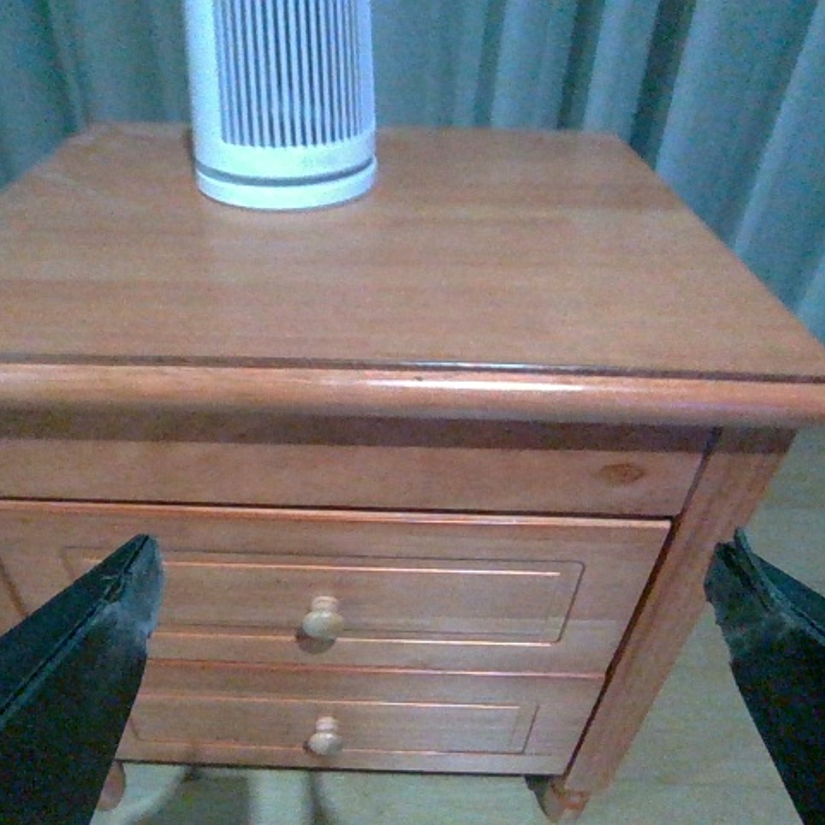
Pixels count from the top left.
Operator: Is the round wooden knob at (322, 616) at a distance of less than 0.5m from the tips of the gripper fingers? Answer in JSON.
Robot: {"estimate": true}
